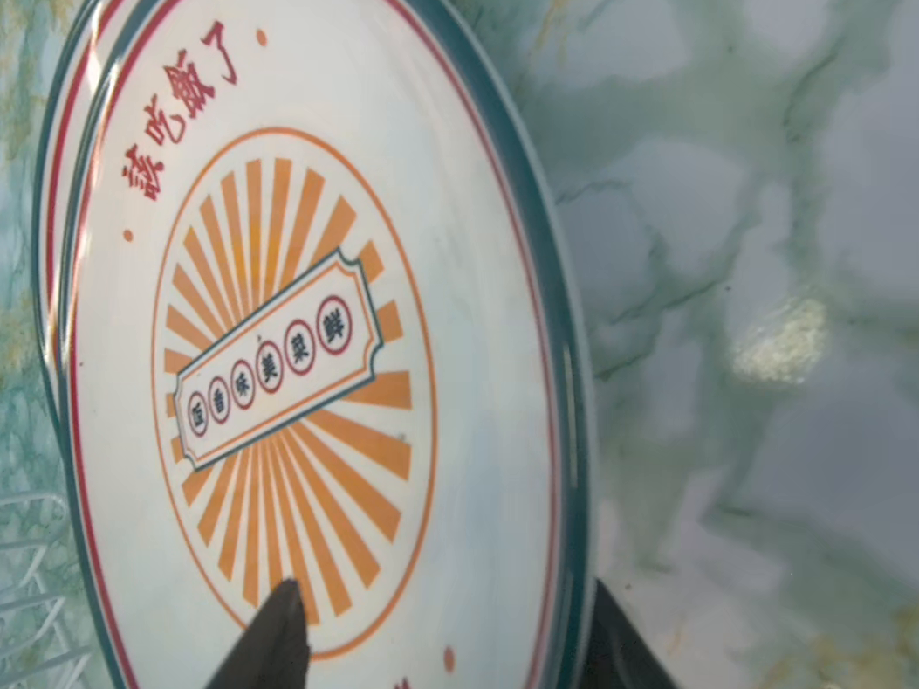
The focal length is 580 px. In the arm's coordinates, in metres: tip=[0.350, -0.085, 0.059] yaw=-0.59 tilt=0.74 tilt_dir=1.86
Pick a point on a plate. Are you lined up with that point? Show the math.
Plate: pixel (326, 390)
Where the gripper would land if lowered straight down: (478, 567)
Offset right in the picture ≈ -0.048 m
Offset up in the picture ≈ 0.023 m
Picture right, in the arm's axes = (cos(yaw), sin(yaw)) = (cos(-0.59), sin(-0.59)) = (0.831, -0.556)
Picture up, in the arm's axes = (-sin(yaw), cos(yaw)) = (0.556, 0.831)
Move = offset right × picture right + offset up × picture up = -0.048 × (0.831, -0.556) + 0.023 × (0.556, 0.831) = (-0.027, 0.046) m
Target = tip + move = (0.350, -0.085) + (-0.027, 0.046) = (0.323, -0.039) m
Distance to move = √((-0.027)² + 0.046²) = 0.053 m
Lined up (within 0.02 m)? 0.053 ≥ 0.02, so no
